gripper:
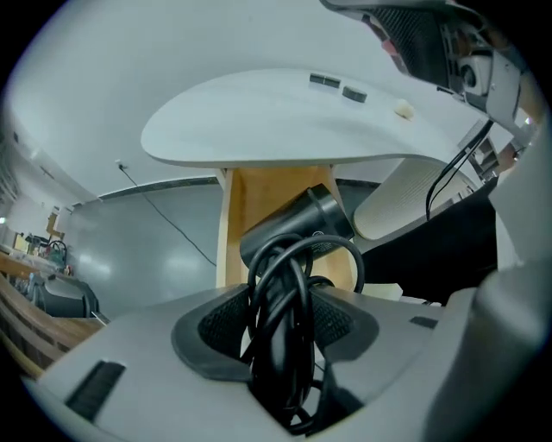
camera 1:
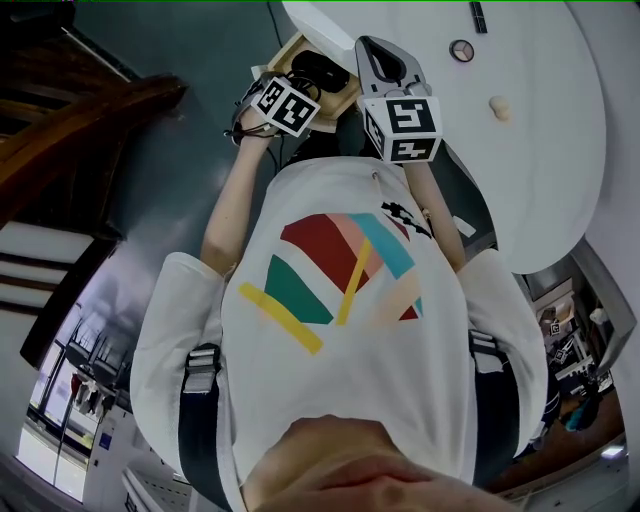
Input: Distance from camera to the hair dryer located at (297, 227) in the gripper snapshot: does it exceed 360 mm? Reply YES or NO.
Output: NO.
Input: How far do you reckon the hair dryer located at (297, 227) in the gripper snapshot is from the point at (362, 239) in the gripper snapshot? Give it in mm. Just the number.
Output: 878
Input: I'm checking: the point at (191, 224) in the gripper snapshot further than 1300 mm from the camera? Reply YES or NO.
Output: NO.
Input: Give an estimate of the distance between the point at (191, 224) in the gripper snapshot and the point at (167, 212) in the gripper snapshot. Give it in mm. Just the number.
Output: 310
